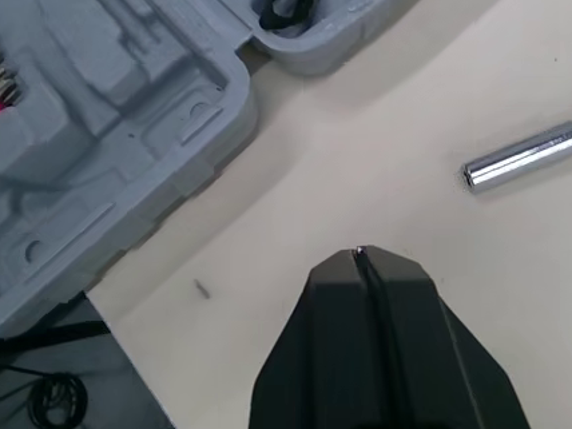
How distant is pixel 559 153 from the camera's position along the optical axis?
0.146m

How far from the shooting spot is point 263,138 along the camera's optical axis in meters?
0.174

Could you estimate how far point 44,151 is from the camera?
177 mm

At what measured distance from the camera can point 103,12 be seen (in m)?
0.186

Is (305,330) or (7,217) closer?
(305,330)

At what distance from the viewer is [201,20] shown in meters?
0.173

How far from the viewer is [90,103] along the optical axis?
0.599ft

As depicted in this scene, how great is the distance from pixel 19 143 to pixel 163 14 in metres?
0.065

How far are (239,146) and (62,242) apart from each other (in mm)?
62

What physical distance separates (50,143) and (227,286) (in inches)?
3.01

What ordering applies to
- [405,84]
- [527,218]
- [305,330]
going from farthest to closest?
1. [405,84]
2. [527,218]
3. [305,330]

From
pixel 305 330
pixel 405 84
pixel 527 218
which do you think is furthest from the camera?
pixel 405 84

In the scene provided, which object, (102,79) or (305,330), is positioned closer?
(305,330)

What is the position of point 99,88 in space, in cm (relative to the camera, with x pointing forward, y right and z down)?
(17.8, -6.2, -4.2)

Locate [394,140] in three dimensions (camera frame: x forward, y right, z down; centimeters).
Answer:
(16.2, 3.3, -2.3)

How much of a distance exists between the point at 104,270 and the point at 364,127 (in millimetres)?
96

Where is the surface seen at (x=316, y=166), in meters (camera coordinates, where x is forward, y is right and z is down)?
(0.167, 0.009, -0.015)

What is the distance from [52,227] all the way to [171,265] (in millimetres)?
42

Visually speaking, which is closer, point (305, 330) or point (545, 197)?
point (305, 330)

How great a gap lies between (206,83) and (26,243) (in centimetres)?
8.0

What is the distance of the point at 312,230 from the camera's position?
0.162 metres

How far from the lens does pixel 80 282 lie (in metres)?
0.166

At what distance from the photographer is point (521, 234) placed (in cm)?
14.4
